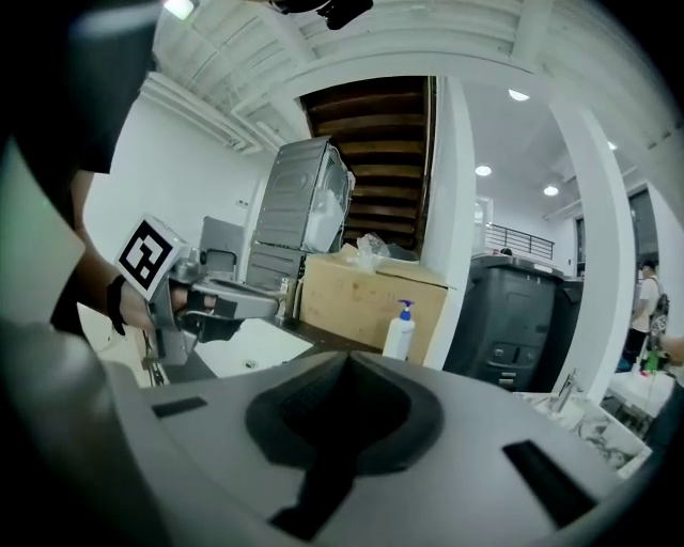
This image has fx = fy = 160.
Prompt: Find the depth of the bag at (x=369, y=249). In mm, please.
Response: 702 millimeters

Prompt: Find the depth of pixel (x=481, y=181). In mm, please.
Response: 1992 millimeters

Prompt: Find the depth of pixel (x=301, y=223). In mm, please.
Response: 980 millimeters

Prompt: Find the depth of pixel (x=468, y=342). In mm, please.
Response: 701 millimeters

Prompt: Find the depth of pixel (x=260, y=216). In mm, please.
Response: 1123 millimeters

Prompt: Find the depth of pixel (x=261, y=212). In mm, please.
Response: 1122 millimeters

